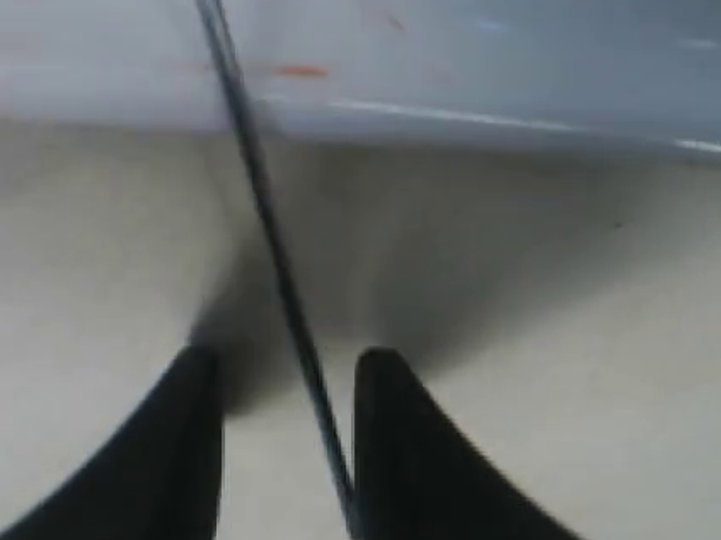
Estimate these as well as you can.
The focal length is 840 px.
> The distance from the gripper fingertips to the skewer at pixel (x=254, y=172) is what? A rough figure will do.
roughly 4 centimeters
